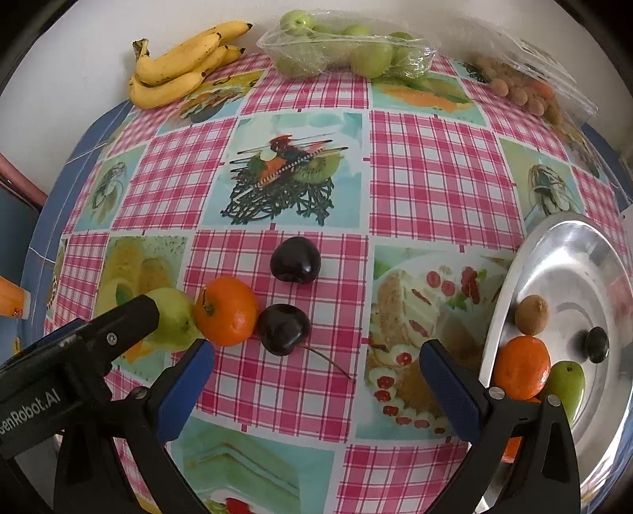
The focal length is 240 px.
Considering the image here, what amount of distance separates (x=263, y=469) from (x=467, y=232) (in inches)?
7.70

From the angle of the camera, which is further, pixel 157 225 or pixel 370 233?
pixel 157 225

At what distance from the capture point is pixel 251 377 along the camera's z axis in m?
0.127

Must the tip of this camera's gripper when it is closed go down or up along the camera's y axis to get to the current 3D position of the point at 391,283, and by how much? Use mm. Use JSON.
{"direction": "up", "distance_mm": 30}

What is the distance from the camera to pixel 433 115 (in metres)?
0.163

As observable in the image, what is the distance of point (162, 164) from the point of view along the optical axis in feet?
0.627

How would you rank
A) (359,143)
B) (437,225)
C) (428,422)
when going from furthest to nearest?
(359,143) > (437,225) > (428,422)

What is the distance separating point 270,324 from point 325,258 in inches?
1.97

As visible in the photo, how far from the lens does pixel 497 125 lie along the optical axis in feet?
0.502

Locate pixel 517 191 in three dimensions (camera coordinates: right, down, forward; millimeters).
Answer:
(161, -64, 135)

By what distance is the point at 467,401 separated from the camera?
0.201ft

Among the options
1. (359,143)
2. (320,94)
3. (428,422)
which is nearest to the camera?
(428,422)

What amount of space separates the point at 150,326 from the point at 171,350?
26 mm

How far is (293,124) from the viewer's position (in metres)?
0.177

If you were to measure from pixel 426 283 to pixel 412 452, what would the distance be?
3.96 inches

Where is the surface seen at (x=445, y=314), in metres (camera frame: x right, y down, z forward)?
(0.074, 0.024, 0.123)

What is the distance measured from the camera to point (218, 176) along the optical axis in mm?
172

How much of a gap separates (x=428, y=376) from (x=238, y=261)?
12.5 cm

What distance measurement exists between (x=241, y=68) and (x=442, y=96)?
0.855 feet

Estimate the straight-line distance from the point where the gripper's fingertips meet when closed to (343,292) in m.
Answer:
0.029

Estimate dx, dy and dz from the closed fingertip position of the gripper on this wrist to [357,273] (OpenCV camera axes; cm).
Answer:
(2.3, -3.6, 0.7)

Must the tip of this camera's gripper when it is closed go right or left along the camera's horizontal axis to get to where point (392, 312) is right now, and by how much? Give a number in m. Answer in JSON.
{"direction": "right", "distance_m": 0.041}

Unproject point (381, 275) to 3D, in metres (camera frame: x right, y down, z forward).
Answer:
(0.037, 0.002, 0.134)

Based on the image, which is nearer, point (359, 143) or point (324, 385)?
point (324, 385)

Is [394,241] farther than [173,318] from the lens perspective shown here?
Yes

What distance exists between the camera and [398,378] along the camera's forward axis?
0.117 metres

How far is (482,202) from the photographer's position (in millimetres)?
138
